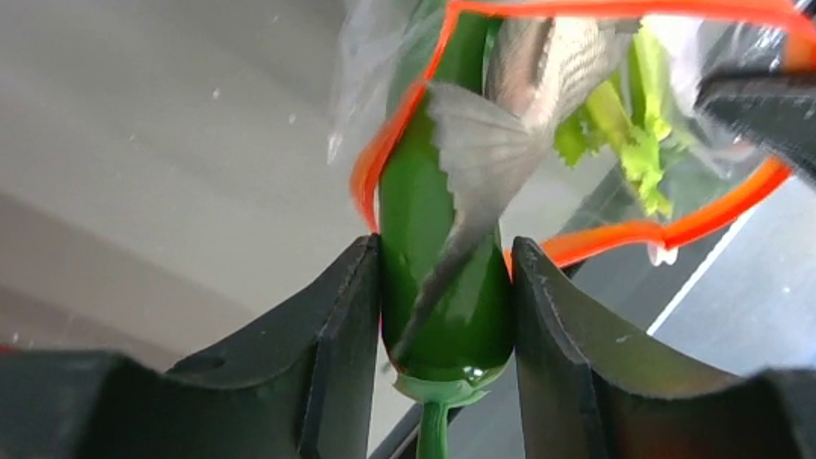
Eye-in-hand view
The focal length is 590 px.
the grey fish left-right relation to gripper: right
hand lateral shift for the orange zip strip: right 6.9 cm
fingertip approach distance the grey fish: 2.7 cm
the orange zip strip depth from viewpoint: 13.0 cm
